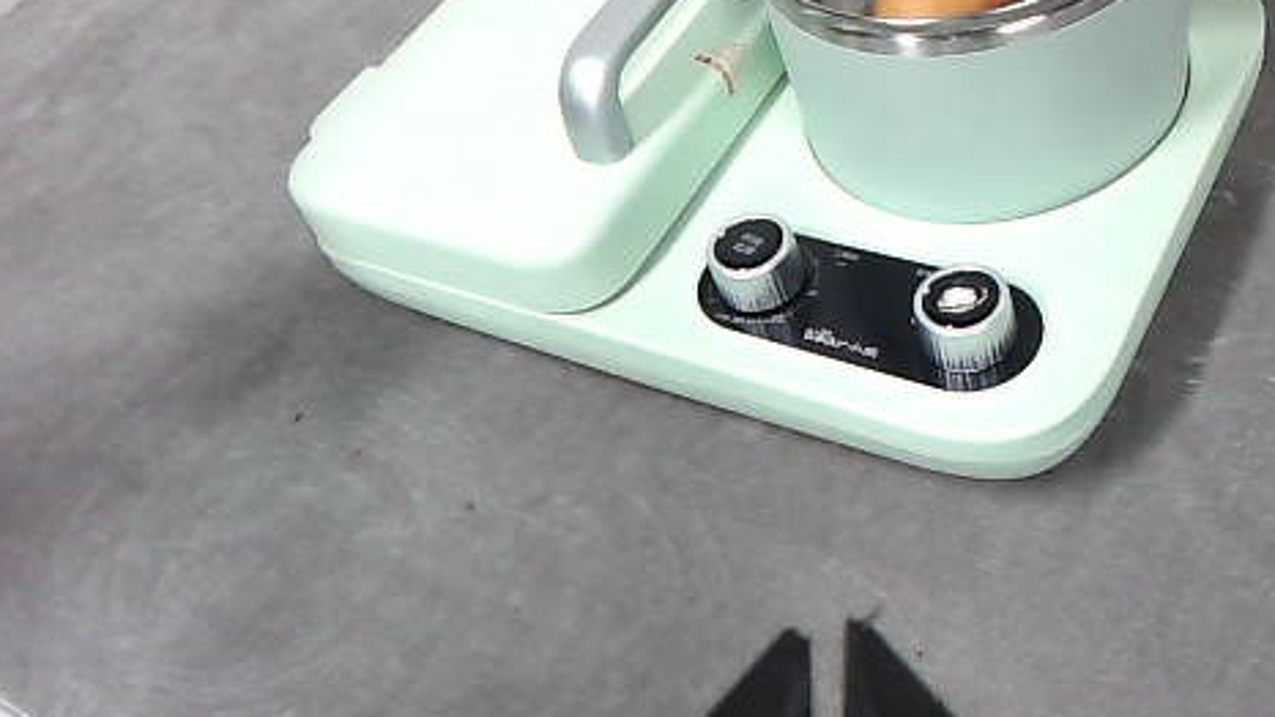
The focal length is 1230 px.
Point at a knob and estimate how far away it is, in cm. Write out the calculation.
Location: (753, 261)
Edge pixels: (736, 222), (779, 307)
Size in the image = sqrt((779 - 736)**2 + (307 - 222)**2) = 95 px
Actual size ~ 3.6 cm
Depth = focal length * actual size / size in the image = 1230 * 3.6 / 95 = 46.6 cm
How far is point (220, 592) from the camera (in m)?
0.50
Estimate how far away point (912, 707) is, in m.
0.10
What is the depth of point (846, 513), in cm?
45.8
